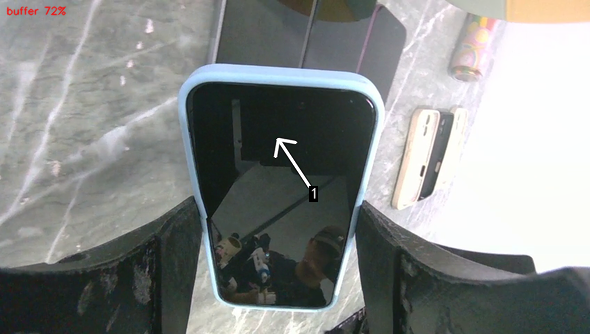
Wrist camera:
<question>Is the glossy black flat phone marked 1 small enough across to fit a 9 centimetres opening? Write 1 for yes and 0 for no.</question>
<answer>1</answer>
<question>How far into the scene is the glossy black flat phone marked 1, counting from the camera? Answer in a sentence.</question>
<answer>The image puts the glossy black flat phone marked 1 at a depth of 11.6 centimetres.</answer>
